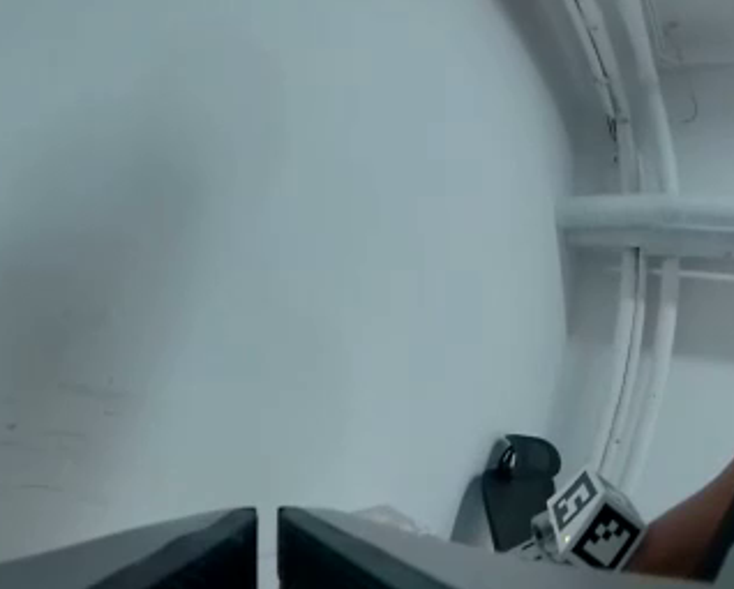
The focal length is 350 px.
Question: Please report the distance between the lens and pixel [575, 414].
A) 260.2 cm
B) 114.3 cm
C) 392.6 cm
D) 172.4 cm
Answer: D

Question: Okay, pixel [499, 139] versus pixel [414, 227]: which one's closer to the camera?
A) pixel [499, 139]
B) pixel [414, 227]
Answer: B

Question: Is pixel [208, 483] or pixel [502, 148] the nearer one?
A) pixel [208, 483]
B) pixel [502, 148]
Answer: A

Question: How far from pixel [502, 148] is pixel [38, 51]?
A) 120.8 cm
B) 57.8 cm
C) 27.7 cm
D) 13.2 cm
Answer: A

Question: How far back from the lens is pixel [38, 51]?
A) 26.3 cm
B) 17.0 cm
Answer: A

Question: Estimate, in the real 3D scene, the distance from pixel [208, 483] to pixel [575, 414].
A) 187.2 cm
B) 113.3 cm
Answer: A

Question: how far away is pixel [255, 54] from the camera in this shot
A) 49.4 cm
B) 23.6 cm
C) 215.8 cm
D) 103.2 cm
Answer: A

